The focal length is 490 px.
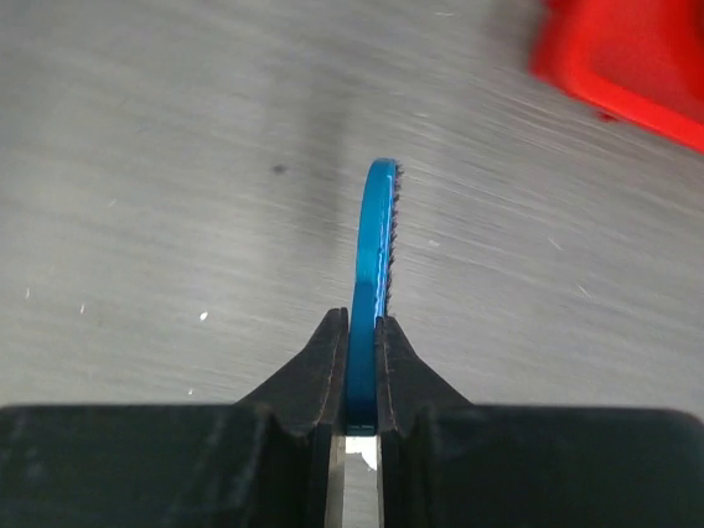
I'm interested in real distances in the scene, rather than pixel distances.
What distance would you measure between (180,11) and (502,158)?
0.228 m

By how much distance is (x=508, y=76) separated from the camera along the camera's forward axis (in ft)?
1.063

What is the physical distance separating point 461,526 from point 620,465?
0.011 m

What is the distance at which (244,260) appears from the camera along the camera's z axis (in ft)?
1.117

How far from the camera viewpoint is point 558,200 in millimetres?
353

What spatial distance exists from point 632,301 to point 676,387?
0.102 m

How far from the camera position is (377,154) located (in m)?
0.330

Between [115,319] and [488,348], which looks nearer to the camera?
[115,319]

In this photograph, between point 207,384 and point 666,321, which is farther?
point 666,321

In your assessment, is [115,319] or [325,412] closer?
[325,412]

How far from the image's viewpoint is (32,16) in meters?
0.286

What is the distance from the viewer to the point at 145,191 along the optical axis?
0.320 meters

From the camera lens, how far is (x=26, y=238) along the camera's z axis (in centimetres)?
32.0

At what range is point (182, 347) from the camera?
353 mm

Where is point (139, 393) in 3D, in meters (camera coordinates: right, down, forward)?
(-0.156, 0.095, 0.360)

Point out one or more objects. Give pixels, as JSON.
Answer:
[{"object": "brush", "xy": [376, 228]}]

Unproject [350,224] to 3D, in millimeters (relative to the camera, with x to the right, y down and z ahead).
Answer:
(-1, -27, 342)

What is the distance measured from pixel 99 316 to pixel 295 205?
15.6 centimetres
